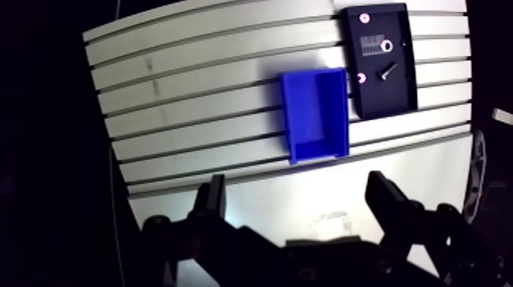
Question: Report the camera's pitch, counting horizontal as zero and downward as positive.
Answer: 73°

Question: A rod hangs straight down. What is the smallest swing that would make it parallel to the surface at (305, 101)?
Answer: 88°

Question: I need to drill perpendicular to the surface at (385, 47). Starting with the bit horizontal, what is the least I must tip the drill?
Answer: 86°

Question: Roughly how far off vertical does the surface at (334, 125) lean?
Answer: 10°

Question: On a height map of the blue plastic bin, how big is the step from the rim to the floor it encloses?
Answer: 2.8 in

